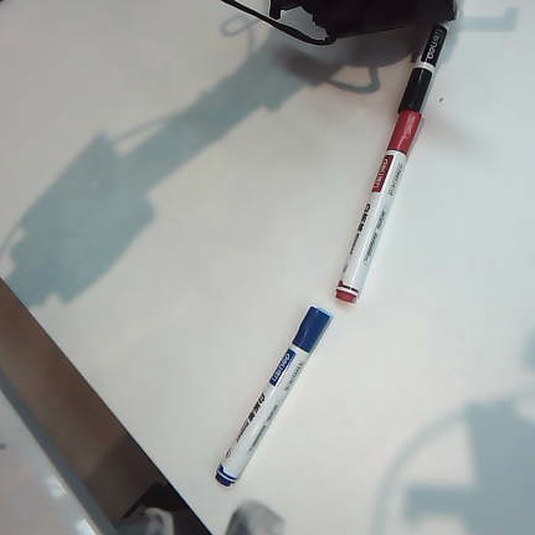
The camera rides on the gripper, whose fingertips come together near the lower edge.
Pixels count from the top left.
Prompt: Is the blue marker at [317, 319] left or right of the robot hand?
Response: right

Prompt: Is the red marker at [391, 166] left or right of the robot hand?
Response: right

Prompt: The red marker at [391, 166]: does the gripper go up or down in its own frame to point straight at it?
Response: down

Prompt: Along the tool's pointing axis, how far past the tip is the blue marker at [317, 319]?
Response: 27.5 cm

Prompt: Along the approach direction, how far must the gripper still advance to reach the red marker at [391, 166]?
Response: 33.4 cm

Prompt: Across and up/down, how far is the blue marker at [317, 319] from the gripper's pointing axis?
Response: 4.8 cm right, 14.4 cm down

